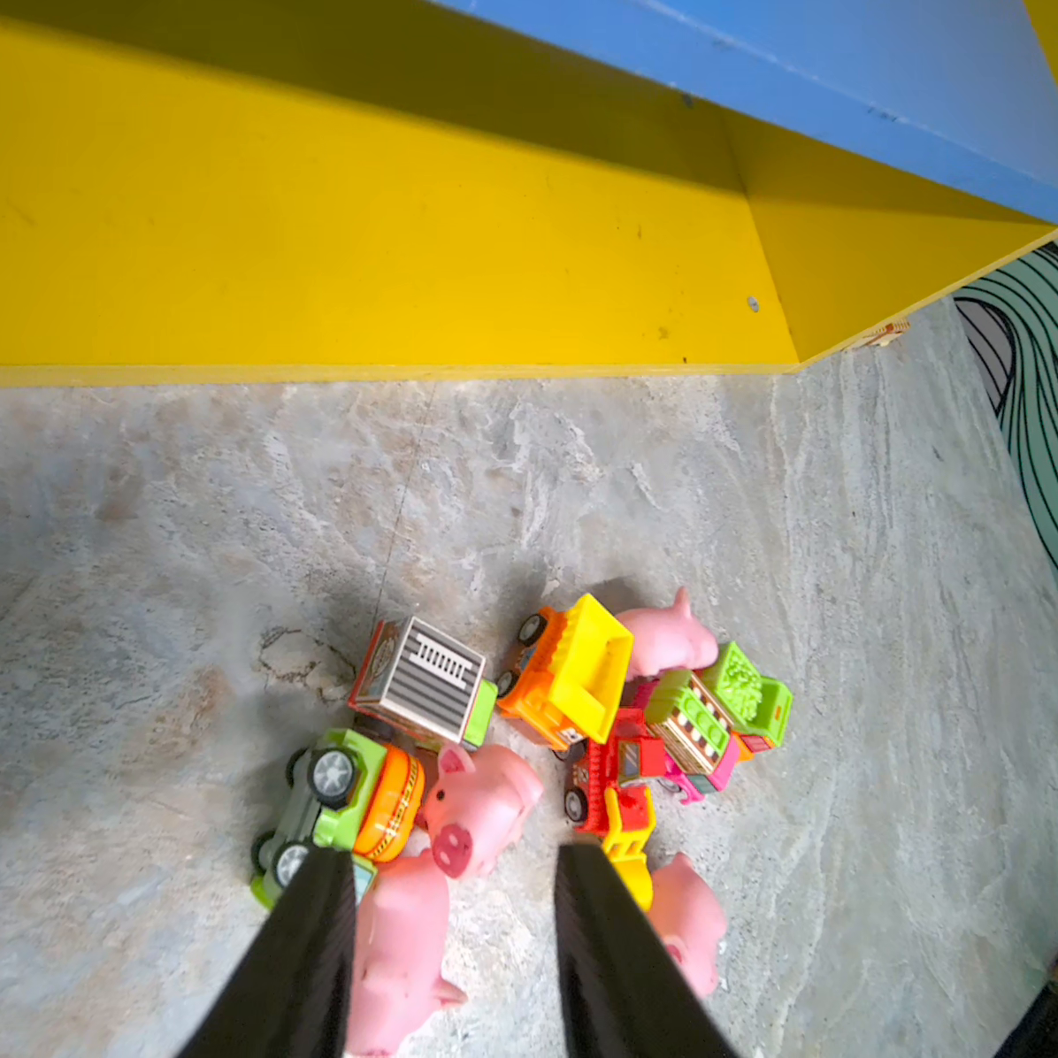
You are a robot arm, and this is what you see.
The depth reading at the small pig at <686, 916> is 212 mm.
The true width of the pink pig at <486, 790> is 30 mm.
